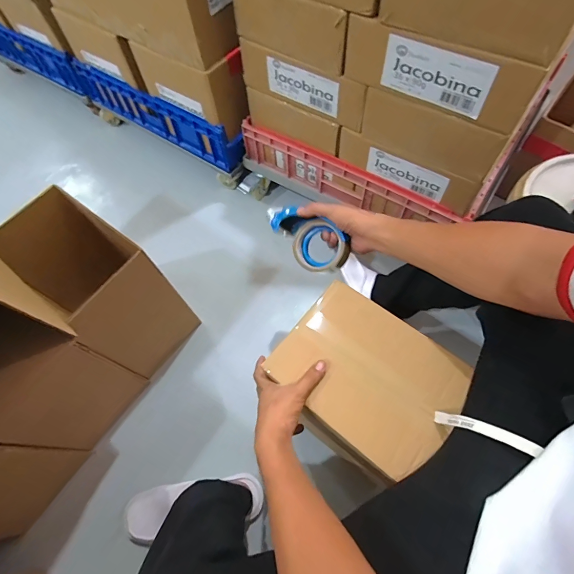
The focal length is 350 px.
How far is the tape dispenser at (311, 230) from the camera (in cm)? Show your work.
Edges: (269, 209), (341, 267)
Actual span ~ 16.9 cm
Span in the image = sqrt((341 - 269)**2 + (267 - 209)**2) = 92 px
Depth = focal length * actual span / span in the image = 350 * 16.9 / 92 = 64.3 cm
